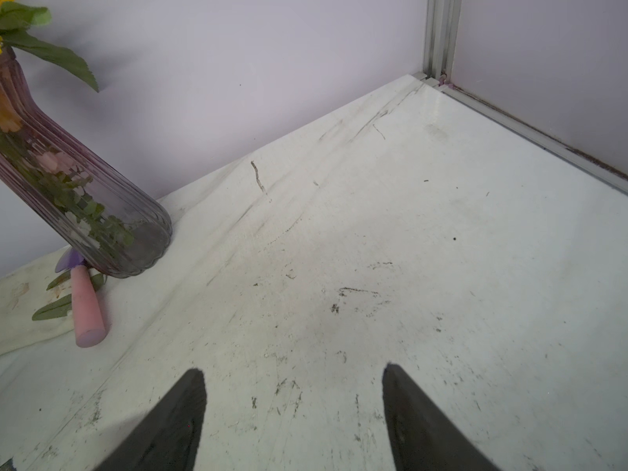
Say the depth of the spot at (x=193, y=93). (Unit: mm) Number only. 338
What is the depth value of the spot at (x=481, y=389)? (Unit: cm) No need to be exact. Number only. 19
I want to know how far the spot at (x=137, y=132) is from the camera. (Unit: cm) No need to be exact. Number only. 34
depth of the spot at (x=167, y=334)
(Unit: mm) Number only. 259
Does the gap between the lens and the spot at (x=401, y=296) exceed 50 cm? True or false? false
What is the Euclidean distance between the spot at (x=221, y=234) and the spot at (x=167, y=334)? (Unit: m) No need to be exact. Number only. 0.12
